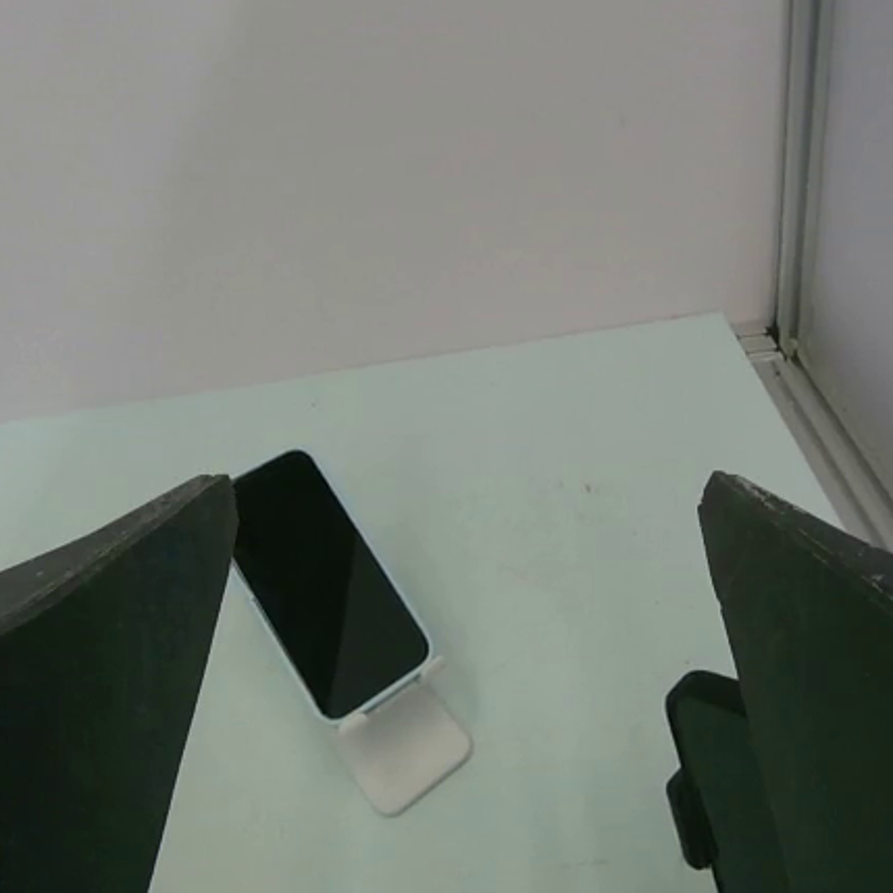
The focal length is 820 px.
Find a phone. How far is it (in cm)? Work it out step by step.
Location: (334, 610)
Edges: (254, 470), (386, 697)
Apparent size = √((386 − 254)² + (697 − 470)²) = 263 px
True size ≈ 14.5 cm
Depth = focal length × true size ÷ apparent size = 820 × 14.5 ÷ 263 = 45.2 cm
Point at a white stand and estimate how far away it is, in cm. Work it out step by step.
Location: (400, 748)
Edges: (356, 777), (449, 715)
Apparent size = √((449 − 356)² + (777 − 715)²) = 112 px
True size ≈ 6.5 cm
Depth = focal length × true size ÷ apparent size = 820 × 6.5 ÷ 112 = 47.6 cm
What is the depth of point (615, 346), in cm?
79.0
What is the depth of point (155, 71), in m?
0.684
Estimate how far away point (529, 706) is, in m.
0.493
